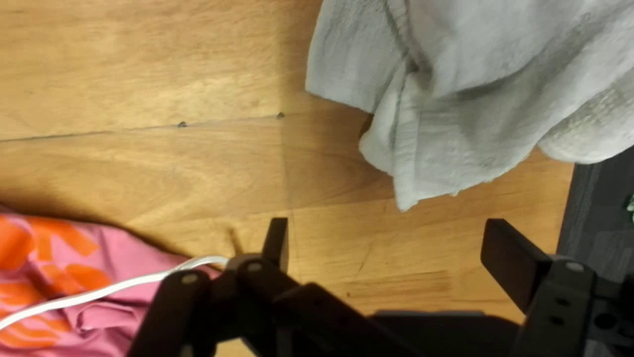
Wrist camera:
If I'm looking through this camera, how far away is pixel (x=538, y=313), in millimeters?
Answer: 87 mm
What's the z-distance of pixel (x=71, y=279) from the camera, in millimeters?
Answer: 271 mm
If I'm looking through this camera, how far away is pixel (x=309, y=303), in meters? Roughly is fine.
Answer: 0.09 m
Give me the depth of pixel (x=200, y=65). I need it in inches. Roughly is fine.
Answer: 10 in
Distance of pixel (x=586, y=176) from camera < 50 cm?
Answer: no
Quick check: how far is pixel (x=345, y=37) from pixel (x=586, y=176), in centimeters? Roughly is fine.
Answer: 133 cm
